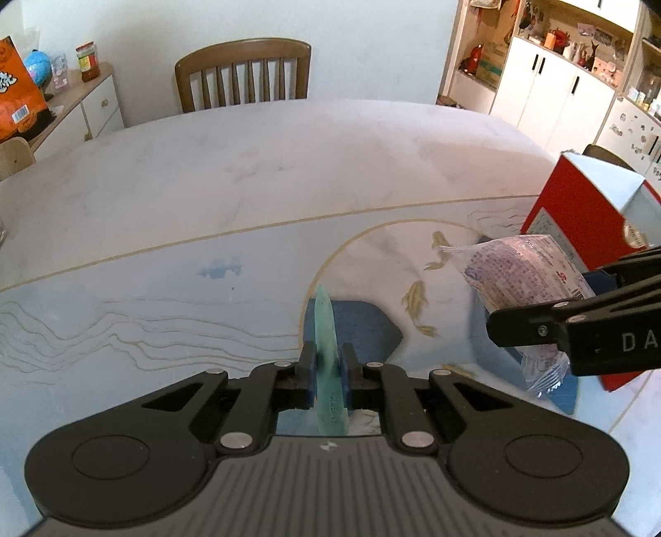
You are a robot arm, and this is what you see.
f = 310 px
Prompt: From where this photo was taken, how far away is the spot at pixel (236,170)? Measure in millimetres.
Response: Approx. 322 millimetres

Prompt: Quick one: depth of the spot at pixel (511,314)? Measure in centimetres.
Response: Approx. 12.2 centimetres

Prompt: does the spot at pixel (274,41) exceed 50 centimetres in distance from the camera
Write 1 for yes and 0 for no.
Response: 1

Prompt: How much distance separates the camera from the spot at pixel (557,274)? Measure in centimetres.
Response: Approx. 12.8 centimetres

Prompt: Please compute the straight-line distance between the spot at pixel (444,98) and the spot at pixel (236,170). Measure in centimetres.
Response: Approx. 306.5 centimetres

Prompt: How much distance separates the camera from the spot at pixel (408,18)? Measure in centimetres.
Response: Approx. 84.1 centimetres

